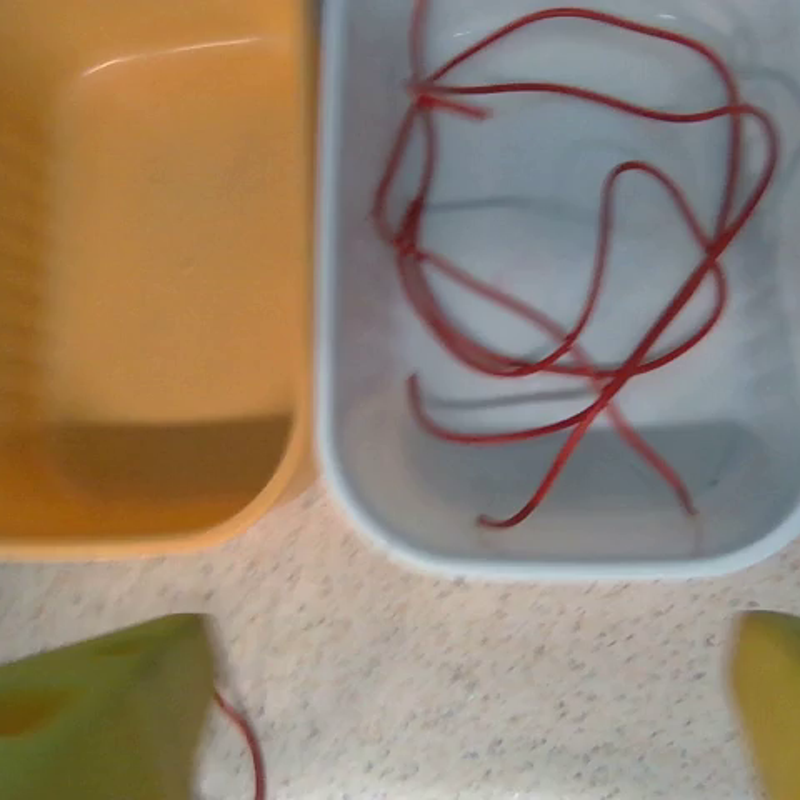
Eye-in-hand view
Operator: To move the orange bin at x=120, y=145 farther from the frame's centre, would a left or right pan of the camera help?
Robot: right
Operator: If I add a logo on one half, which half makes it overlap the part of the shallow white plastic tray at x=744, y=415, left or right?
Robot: right
